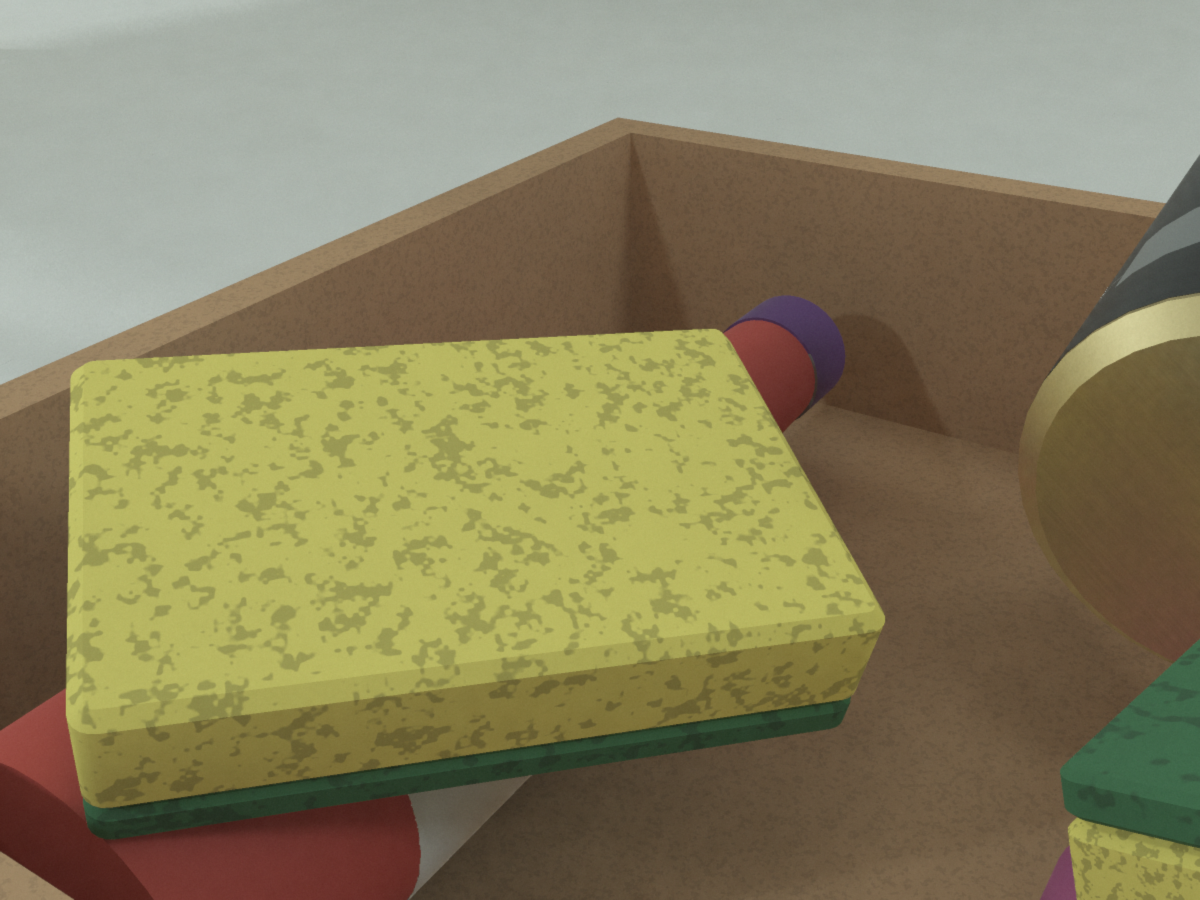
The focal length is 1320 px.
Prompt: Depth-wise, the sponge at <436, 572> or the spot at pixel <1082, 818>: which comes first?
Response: the spot at pixel <1082, 818>

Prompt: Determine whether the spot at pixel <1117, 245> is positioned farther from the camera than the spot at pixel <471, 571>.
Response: yes

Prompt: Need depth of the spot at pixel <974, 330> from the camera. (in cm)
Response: roughly 35.5 cm

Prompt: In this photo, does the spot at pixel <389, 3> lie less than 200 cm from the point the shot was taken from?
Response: yes

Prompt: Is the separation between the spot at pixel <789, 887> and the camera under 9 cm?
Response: no

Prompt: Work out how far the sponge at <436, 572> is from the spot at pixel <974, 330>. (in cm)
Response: roughly 22.2 cm

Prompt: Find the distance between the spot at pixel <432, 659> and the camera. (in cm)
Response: roughly 16.5 cm

